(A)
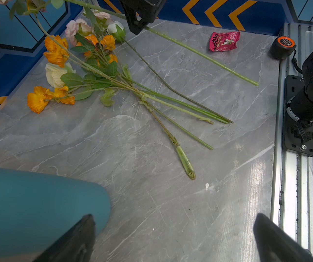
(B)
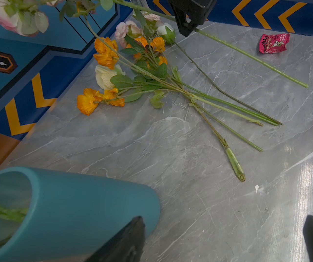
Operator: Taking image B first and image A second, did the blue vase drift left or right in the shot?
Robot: left
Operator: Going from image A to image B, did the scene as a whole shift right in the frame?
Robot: yes
